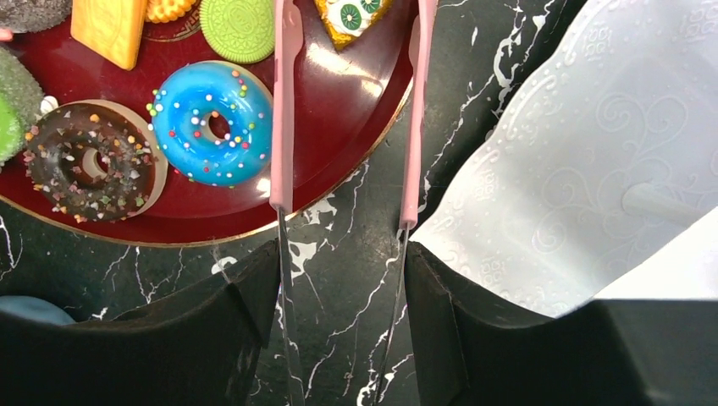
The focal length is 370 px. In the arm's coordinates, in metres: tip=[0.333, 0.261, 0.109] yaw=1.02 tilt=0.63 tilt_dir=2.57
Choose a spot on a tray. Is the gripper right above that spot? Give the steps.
Tray: pixel (352, 80)
Spot straight below the gripper: (343, 198)
Offset right in the image ≈ 0.007 m
Offset up in the image ≈ 0.073 m
Image right, in the arm's axes = (cos(yaw), sin(yaw)) = (cos(1.02), sin(1.02)) = (0.523, 0.852)
Image up, in the arm's axes = (-sin(yaw), cos(yaw)) = (-0.852, 0.523)
Move = offset right × image right + offset up × image up = 0.007 × (0.523, 0.852) + 0.073 × (-0.852, 0.523) = (-0.059, 0.044) m
New position = tip + move = (0.333, 0.261) + (-0.059, 0.044) = (0.274, 0.305) m
Length of the move = √((-0.059)² + 0.044²) = 0.074 m
Lined up (within 0.02 m)? 0.074 ≥ 0.02, so no
